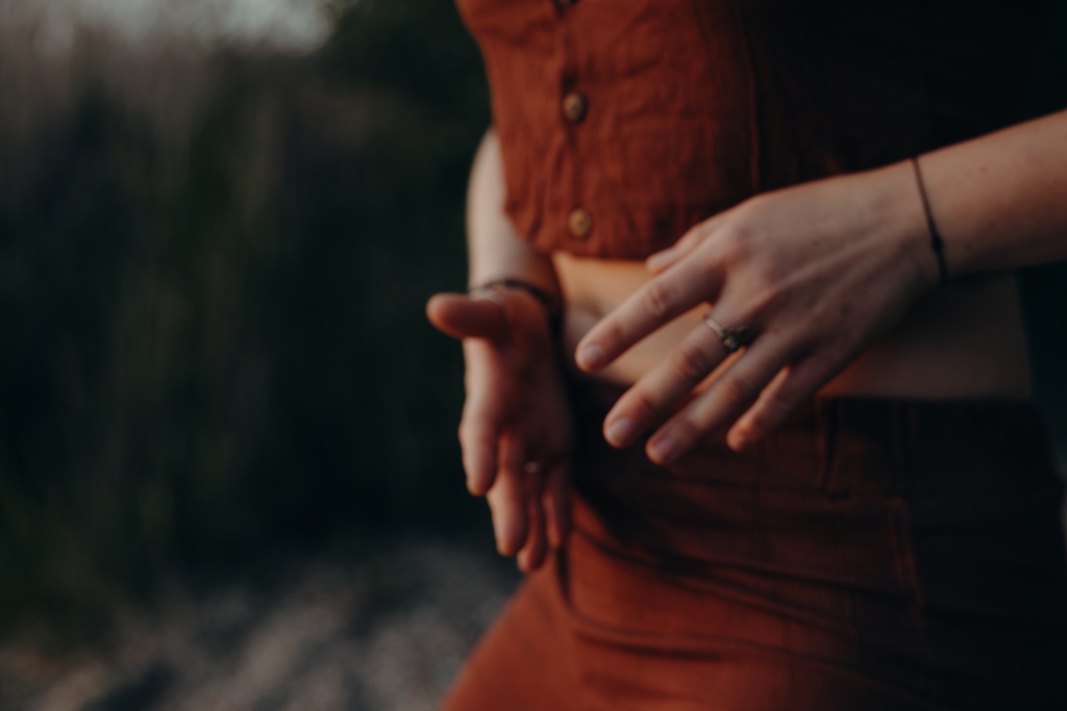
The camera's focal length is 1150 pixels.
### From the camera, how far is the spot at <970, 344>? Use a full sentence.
The spot at <970, 344> appears at a camera distance of 53.4 cm.

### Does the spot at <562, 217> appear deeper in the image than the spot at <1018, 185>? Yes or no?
yes

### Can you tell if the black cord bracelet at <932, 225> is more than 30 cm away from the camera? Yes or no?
yes

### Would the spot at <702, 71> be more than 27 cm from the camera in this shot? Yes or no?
yes

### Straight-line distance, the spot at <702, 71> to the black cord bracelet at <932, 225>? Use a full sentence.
The segment joining the spot at <702, 71> and the black cord bracelet at <932, 225> has a length of 12.9 cm.

